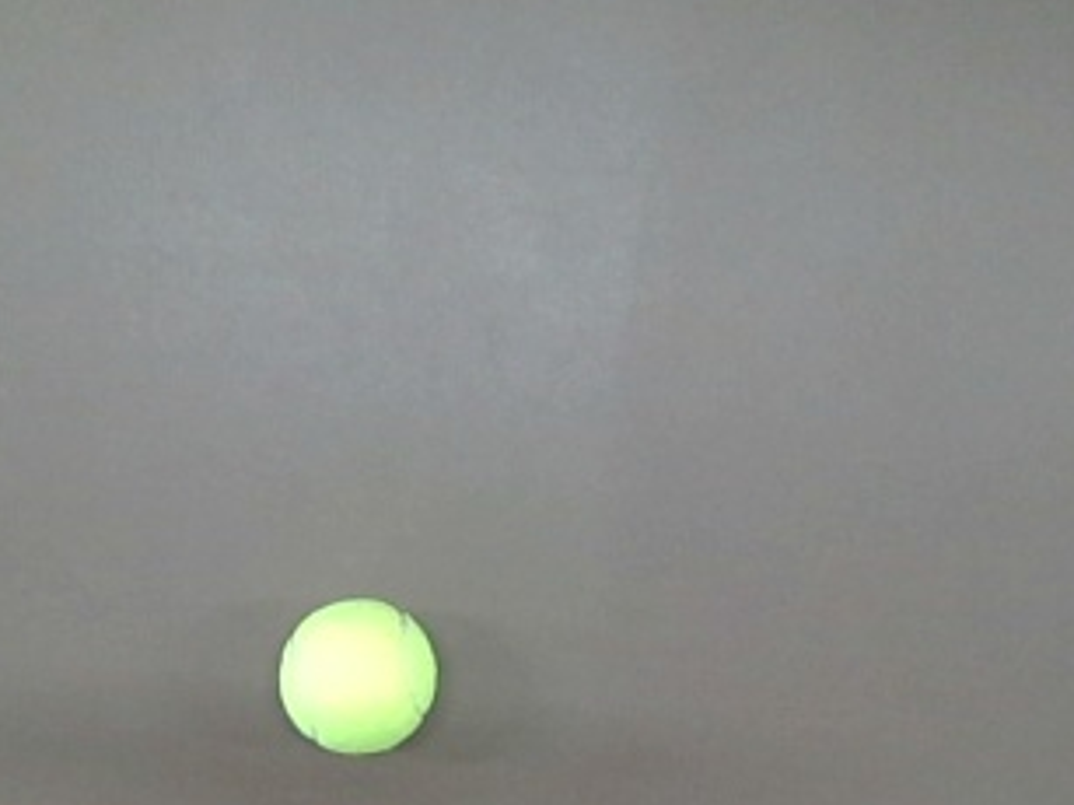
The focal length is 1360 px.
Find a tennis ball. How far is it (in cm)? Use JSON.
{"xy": [355, 663], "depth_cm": 54.3}
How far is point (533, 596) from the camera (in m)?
0.59
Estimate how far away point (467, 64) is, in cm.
56.1
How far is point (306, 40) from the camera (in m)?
0.56
